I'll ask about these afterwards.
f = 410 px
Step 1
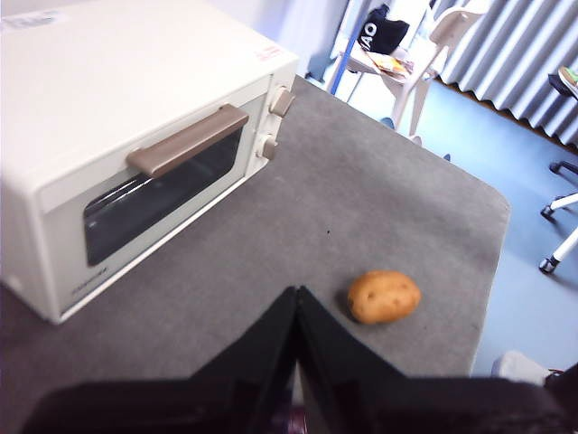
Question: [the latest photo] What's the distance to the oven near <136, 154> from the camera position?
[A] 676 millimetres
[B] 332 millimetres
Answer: [B]

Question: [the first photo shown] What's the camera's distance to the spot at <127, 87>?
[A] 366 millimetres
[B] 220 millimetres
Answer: [A]

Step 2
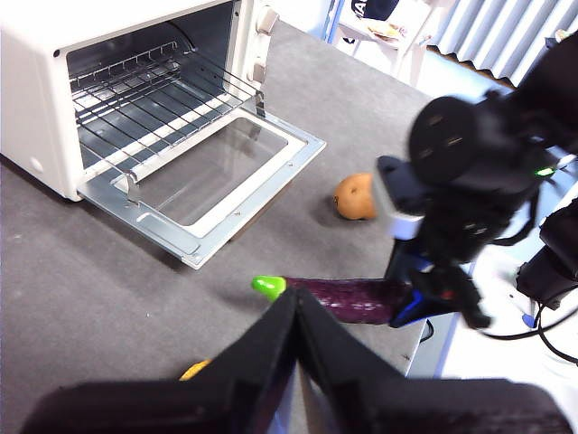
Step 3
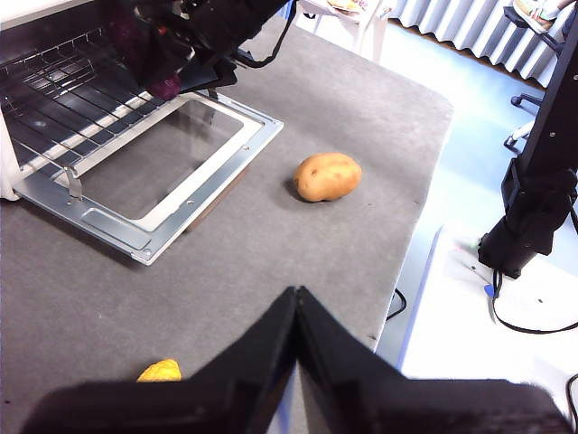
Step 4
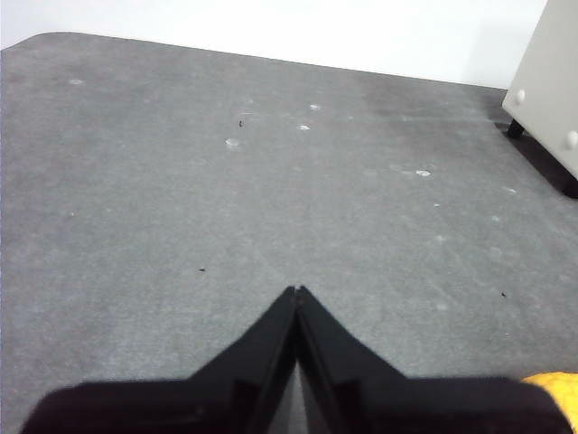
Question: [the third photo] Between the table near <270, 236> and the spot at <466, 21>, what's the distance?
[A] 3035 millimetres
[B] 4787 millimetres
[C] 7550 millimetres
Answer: [A]

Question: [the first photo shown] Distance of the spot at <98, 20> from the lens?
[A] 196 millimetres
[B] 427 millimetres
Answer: [B]

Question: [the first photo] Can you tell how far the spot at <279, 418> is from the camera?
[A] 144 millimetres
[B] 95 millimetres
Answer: [B]

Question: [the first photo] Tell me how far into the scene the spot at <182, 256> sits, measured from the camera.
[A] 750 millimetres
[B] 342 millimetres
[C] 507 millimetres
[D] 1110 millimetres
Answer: [C]

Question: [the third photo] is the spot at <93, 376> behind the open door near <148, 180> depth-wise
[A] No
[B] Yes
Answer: [A]

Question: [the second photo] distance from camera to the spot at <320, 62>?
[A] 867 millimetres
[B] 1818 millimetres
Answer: [A]

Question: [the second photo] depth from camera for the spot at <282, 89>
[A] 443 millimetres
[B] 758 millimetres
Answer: [B]

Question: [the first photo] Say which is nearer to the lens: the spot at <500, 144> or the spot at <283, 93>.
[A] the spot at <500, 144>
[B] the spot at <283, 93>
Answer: [B]

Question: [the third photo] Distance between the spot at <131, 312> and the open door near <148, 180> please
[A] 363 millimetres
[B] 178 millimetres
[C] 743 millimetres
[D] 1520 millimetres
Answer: [B]

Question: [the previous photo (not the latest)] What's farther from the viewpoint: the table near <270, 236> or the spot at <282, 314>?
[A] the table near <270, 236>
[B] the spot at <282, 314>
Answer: [A]

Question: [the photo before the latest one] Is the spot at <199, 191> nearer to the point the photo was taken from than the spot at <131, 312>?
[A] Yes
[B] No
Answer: [B]

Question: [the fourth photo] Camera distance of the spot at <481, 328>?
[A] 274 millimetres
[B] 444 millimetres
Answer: [A]

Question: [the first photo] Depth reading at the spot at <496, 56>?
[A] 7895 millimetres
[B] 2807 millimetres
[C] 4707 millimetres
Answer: [B]

